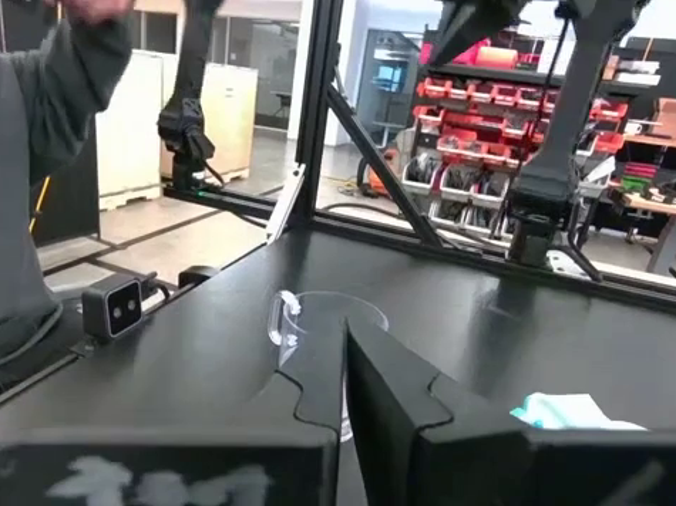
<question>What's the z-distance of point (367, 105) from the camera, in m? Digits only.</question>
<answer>4.377</answer>
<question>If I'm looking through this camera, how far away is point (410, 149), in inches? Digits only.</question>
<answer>87.8</answer>
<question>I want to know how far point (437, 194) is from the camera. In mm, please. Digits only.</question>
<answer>2112</answer>
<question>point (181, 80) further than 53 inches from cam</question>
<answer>No.</answer>
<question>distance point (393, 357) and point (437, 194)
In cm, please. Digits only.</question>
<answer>209.5</answer>
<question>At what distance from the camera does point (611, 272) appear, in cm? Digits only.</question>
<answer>68.5</answer>
